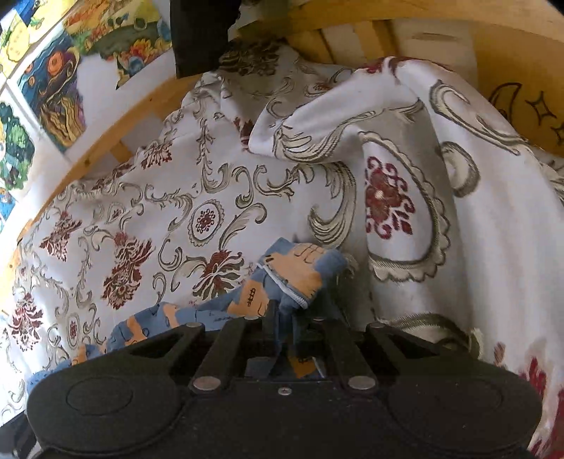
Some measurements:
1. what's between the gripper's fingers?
a blue and orange cloth
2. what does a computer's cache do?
it keeps often-used data close by so it can be fetched faster.
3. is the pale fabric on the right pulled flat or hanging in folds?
hanging in loose folds
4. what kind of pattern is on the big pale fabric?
red flowers and swirly paisley shapes
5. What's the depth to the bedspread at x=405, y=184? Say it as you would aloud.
Twelve centimetres.
